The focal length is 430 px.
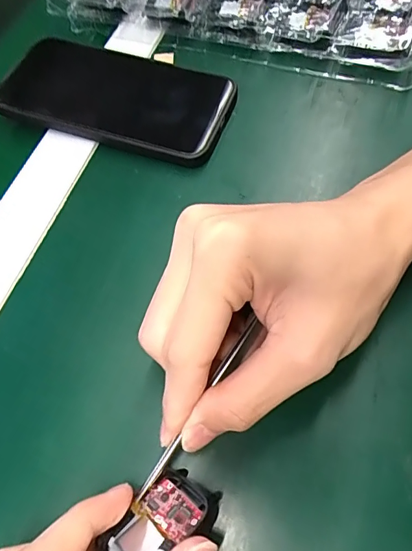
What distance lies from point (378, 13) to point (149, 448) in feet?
1.088

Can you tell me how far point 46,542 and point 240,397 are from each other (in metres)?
0.084

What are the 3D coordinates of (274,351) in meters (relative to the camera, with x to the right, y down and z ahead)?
(0.027, 0.030, 0.171)

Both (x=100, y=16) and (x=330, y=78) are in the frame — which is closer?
(x=330, y=78)

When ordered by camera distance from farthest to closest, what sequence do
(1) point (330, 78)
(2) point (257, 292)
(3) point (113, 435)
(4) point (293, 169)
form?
(1) point (330, 78) > (4) point (293, 169) > (3) point (113, 435) > (2) point (257, 292)

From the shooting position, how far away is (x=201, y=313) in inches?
6.54

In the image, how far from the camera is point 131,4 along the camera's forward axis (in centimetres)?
34.5

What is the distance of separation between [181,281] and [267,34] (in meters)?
0.228

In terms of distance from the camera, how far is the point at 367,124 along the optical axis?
0.288m

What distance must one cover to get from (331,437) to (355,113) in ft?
0.697

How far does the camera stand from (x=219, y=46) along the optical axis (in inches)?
12.85

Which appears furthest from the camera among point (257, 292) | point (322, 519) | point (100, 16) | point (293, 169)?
point (100, 16)

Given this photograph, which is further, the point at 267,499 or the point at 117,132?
the point at 117,132

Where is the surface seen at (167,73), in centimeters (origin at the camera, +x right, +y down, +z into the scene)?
(-2.8, -14.5, 31.0)

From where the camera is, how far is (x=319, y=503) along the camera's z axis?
195mm

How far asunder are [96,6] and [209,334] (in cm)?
30.6

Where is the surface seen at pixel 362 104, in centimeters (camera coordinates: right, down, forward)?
(11.1, -12.0, 29.9)

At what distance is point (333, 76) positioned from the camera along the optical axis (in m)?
0.309

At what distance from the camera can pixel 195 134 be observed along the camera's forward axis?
27.8cm

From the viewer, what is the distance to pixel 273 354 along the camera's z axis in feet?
0.561

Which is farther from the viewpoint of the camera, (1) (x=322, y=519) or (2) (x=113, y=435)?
(2) (x=113, y=435)

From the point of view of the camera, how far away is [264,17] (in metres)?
0.315

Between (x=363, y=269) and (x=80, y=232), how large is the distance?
171mm
